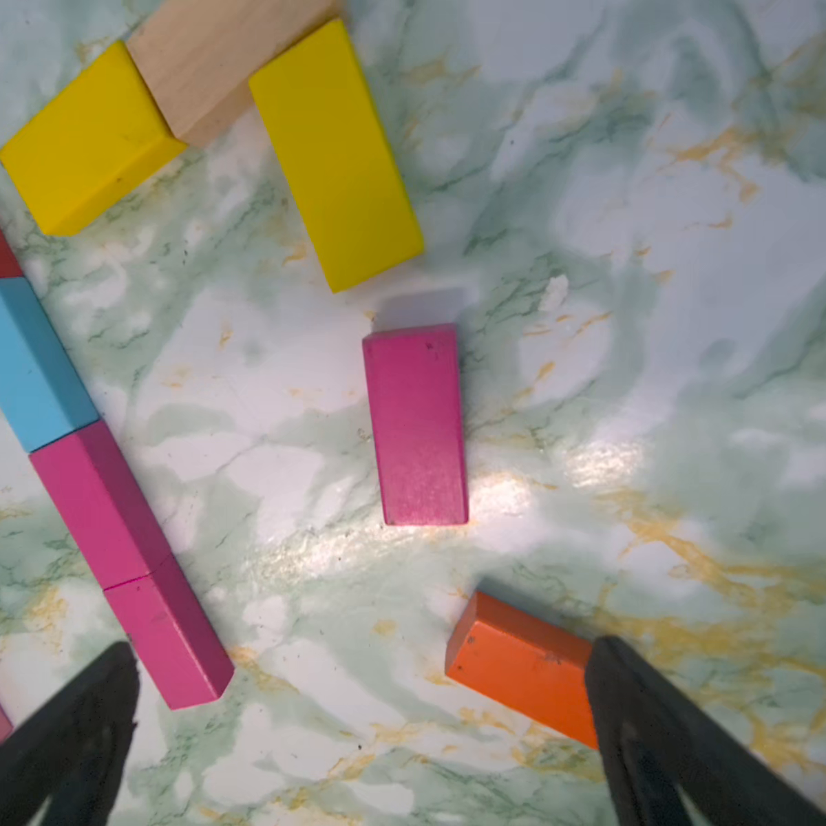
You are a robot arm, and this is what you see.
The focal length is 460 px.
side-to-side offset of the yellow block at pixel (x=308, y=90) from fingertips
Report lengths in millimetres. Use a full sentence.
Taken left-right from the claw, the yellow block at pixel (x=308, y=90) is located 13 mm to the left.
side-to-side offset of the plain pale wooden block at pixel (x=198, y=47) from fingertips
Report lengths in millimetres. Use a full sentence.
Taken left-right from the claw, the plain pale wooden block at pixel (x=198, y=47) is located 45 mm to the left.
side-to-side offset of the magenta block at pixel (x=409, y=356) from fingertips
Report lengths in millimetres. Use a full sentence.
Taken left-right from the claw, the magenta block at pixel (x=409, y=356) is located 17 mm to the right.
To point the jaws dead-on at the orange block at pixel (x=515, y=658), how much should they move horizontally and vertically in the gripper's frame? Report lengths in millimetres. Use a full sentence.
To center the orange block at pixel (x=515, y=658) on the tool axis, the gripper moves 56 mm to the right and 57 mm down.
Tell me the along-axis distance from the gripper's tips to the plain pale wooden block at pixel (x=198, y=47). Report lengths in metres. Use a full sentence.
Looking down the gripper's axis, the fingertips are behind the plain pale wooden block at pixel (x=198, y=47) by 0.097 m.
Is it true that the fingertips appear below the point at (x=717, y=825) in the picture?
No.
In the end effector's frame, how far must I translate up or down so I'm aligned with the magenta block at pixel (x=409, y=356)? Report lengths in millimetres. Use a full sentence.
For the arm to point straight at the magenta block at pixel (x=409, y=356), its up/down shift in gripper coordinates is 38 mm up.
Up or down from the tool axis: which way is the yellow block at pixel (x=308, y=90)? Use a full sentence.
In the gripper frame, pointing straight at the yellow block at pixel (x=308, y=90) requires the gripper to move up.
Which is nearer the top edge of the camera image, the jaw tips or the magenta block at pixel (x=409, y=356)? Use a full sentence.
The magenta block at pixel (x=409, y=356) is nearer the top of the camera image than the jaw tips.
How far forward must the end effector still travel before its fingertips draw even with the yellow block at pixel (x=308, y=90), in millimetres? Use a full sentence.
The gripper's remaining advance to be level with the yellow block at pixel (x=308, y=90) is 86 mm.
